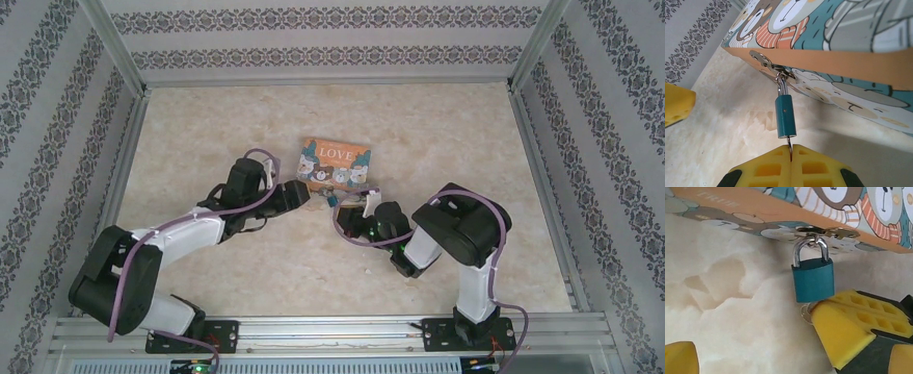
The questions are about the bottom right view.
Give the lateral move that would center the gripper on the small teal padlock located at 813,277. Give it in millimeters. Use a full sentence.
The lateral offset of the small teal padlock located at 813,277 from the gripper fingertips is 12 mm to the right.
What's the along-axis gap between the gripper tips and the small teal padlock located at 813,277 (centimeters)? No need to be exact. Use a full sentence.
The approach-axis offset between the TCP and the small teal padlock located at 813,277 is 8 cm.
